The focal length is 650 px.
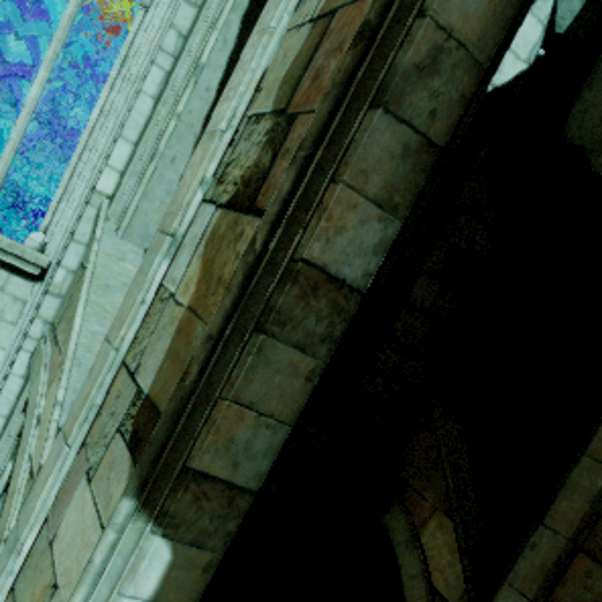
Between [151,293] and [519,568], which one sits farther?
[519,568]

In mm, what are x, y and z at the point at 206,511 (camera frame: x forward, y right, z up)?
(3506, -541, -1195)

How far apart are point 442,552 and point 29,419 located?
5900 mm

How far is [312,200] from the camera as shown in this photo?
353cm

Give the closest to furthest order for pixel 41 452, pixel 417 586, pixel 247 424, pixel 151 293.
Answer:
1. pixel 247 424
2. pixel 151 293
3. pixel 41 452
4. pixel 417 586

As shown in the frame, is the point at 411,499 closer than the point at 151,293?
No

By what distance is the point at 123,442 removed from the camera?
410 centimetres

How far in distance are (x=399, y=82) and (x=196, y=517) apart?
8.26ft

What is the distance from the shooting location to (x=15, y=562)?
4.76 metres

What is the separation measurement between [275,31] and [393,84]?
171 cm

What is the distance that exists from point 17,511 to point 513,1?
18.3ft

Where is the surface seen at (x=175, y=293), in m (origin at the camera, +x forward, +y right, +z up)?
(4.46, -0.88, 0.03)

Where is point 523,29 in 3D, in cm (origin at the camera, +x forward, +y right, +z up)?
(1005, 306, 371)

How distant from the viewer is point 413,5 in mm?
3544

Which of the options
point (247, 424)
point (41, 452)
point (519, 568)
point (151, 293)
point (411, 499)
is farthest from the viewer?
point (411, 499)

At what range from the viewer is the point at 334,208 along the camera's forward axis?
346 centimetres

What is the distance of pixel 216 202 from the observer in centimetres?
456

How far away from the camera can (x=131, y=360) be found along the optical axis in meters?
4.67

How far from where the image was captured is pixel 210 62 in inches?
319

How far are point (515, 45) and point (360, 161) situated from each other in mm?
7643

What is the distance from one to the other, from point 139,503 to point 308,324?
4.53ft

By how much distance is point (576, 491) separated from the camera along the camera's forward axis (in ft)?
25.6

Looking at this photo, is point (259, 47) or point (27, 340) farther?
point (27, 340)
